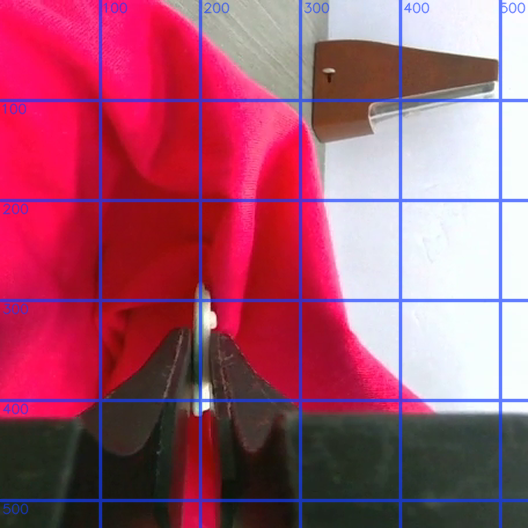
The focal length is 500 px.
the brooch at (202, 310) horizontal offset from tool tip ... right 0.2 centimetres
